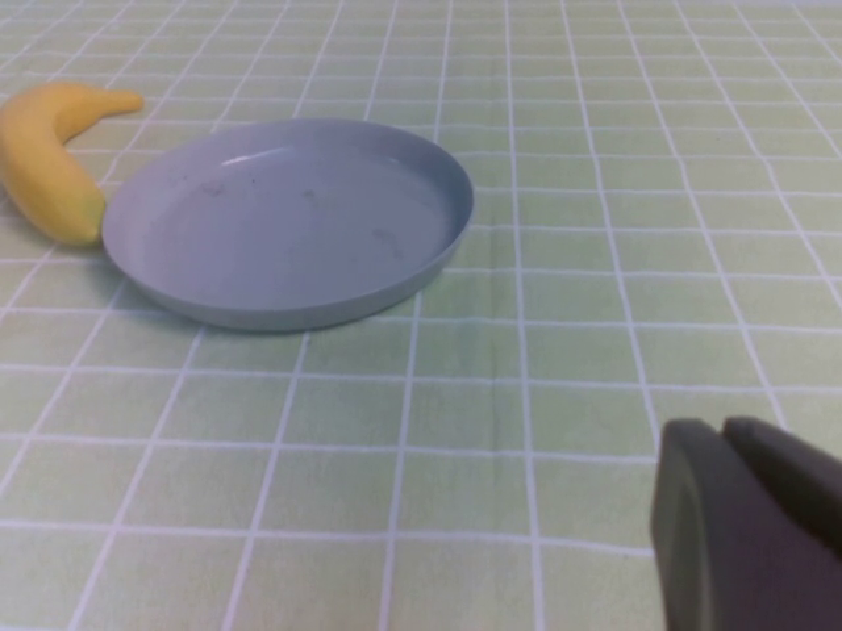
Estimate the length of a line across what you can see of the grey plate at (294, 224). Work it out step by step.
Real size ≈ 18.4 cm
Opposite edges: (103, 225), (466, 225)
Size in pixels = 466 - 103 = 363 px
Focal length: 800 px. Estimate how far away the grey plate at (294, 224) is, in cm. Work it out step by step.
Distance = focal length · real size / size in pixels = 800 · 18.4 / 363 = 40.6 cm
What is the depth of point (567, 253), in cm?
40.9
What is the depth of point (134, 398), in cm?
33.3
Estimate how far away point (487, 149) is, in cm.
49.7
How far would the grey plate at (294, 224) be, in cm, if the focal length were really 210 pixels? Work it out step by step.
Distance = focal length · real size / size in pixels = 210 · 18.4 / 363 = 10.6 cm
